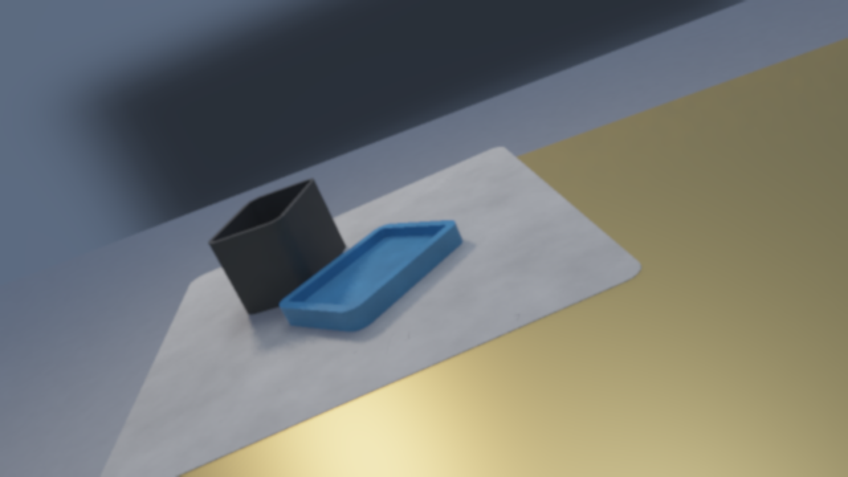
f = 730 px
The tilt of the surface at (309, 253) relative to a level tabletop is 89°.
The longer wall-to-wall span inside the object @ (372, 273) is 0.12m.
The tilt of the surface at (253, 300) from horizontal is 90°.
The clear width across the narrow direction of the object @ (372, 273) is 0.08m.
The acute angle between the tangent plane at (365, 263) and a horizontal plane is 1°.
